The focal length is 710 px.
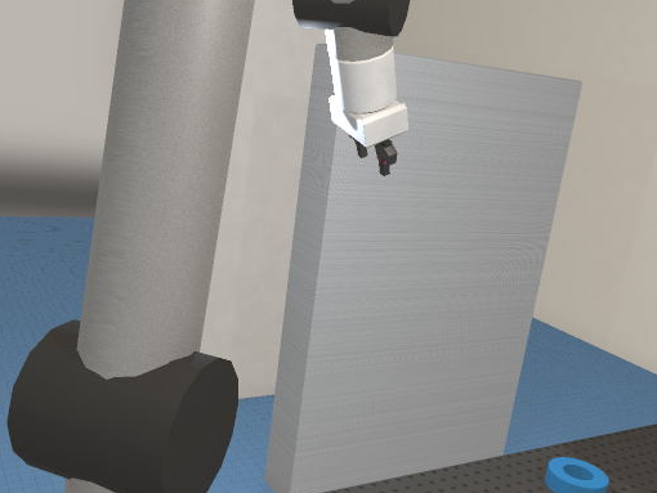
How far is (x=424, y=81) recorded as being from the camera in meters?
1.64

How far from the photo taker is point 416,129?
1.66m

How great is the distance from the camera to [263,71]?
207.9 cm

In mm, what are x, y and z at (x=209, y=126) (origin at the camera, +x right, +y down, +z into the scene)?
(-68, -68, 403)

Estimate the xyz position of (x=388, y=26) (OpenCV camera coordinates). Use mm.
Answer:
(62, -229, 745)

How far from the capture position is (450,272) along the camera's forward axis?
6.002 feet

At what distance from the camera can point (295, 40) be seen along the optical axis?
6.911 ft

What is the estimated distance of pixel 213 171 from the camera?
41.1cm

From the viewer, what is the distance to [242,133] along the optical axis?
82.51 inches

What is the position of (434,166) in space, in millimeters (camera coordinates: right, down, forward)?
(255, -192, 1714)

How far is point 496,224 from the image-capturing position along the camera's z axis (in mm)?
1868

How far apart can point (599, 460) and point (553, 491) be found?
0.392 feet

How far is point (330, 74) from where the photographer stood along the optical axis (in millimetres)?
1571
